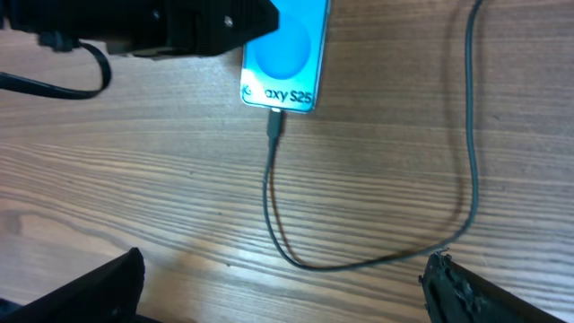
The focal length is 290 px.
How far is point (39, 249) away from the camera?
1.463 feet

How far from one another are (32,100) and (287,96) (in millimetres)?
356

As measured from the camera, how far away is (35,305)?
60mm

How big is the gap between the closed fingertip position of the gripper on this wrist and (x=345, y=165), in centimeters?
17.1

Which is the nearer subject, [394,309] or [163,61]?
[394,309]

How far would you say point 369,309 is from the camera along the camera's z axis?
27.6cm

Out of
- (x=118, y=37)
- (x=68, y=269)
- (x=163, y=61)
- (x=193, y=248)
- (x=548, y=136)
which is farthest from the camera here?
(x=68, y=269)

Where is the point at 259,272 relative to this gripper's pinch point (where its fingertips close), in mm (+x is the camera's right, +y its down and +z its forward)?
(-26, 85, 216)

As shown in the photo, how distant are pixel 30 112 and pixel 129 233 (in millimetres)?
213

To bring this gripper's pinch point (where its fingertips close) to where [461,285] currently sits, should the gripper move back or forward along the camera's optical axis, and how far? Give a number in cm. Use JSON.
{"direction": "back", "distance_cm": 2.0}

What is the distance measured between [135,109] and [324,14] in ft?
0.74

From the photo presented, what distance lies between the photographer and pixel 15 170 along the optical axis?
423 mm

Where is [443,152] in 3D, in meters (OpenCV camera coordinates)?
(0.125, -0.007, 0.226)

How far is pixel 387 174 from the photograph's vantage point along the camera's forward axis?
0.24 meters

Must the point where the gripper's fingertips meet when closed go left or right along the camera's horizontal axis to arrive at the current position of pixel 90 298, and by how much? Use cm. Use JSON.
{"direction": "left", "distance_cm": 4.6}

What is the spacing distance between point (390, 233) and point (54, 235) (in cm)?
46.7

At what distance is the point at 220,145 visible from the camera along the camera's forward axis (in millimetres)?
294

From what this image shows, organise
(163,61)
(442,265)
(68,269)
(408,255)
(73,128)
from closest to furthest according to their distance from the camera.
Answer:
(442,265), (408,255), (163,61), (73,128), (68,269)

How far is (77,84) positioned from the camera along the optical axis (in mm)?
345

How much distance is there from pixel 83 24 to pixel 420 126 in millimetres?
226

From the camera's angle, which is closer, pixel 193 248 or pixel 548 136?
pixel 548 136

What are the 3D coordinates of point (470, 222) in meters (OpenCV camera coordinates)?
(0.148, 0.049, 0.229)

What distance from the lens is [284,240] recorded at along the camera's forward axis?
0.957ft

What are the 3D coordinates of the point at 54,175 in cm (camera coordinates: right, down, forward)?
(-31.5, 2.0, 39.5)

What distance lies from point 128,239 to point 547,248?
42.7 centimetres

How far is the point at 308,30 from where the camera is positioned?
23.4 cm

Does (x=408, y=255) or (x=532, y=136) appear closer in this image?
(x=532, y=136)
